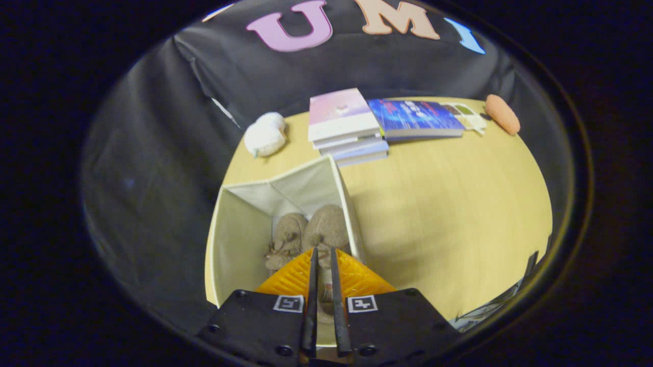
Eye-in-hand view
* **shallower of the surface at <235, 144> and the surface at <358, 150>:** The surface at <358, 150>.
* **closer to viewer the surface at <388, 183> vs the surface at <385, 242>:** The surface at <385, 242>.
* **sensor-to-surface at <462, 177> distance:** 308 mm.
* **the surface at <417, 125> z distance from camera:** 343 mm.
* **the surface at <462, 177> ↔ the surface at <291, 282> distance:** 416 mm.
